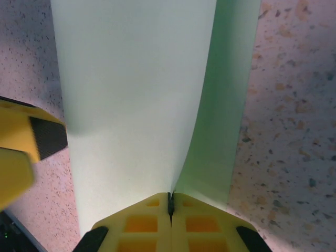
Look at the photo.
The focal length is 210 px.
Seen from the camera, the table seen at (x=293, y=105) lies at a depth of 6.9 centimeters.
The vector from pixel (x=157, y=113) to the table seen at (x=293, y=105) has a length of 6.1 centimeters.
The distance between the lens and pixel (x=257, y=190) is 8.4 centimeters.
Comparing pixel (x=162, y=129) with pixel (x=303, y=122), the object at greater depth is pixel (x=162, y=129).
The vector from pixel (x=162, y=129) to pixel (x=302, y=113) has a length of 6.2 centimeters.
